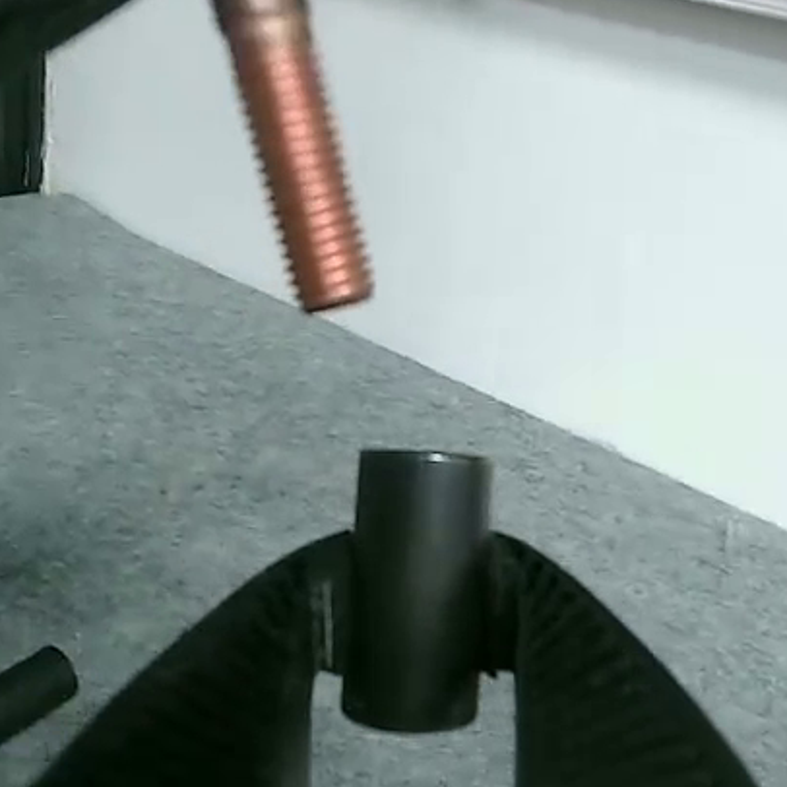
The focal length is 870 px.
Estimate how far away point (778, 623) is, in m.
0.376
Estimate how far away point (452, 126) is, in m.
0.503
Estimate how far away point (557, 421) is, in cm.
51.2
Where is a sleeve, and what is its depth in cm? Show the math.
Location: (423, 528)
Edges: (397, 732), (428, 451)
Size in the image = sqrt((428 - 397)**2 + (732 - 451)**2) = 283 px
Actual size ~ 3.4 cm
Depth = focal length * actual size / size in the image = 870 * 3.4 / 283 = 10.5 cm
